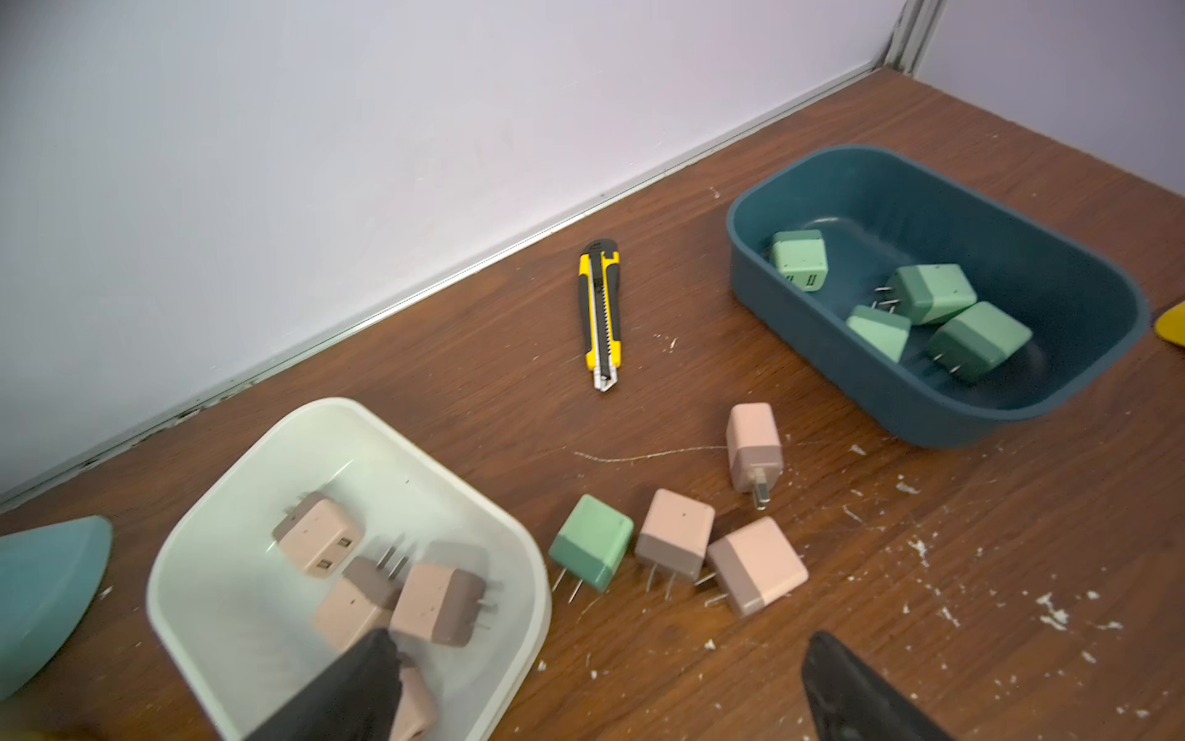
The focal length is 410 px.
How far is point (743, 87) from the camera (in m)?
0.492
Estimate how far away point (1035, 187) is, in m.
0.400
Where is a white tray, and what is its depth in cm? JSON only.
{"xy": [232, 603], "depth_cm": 29.3}
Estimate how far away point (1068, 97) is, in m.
0.433
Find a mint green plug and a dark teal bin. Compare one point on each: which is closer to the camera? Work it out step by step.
Mint green plug: at (590, 544), depth ~ 26.6 cm
Dark teal bin: at (890, 214), depth ~ 36.1 cm
Comparison: 26.6 < 36.1
Closer to the camera: mint green plug
